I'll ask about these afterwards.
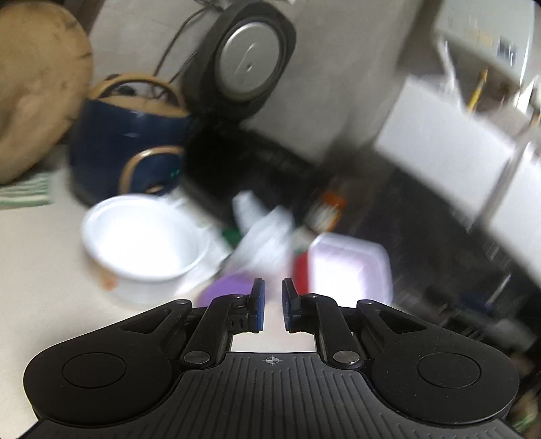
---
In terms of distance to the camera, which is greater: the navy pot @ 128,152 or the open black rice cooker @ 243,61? open black rice cooker
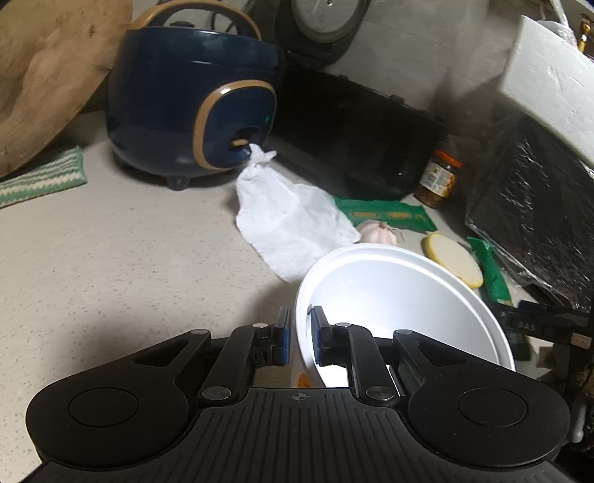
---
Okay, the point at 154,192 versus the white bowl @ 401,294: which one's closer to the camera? white bowl @ 401,294
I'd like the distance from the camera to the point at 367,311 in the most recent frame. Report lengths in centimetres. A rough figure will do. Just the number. 20
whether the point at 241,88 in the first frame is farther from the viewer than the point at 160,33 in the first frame Yes
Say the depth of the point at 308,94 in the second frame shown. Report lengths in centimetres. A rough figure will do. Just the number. 37
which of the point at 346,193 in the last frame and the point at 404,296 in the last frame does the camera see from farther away point at 346,193 in the last frame
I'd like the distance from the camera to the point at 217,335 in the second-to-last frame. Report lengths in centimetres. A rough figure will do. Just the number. 7
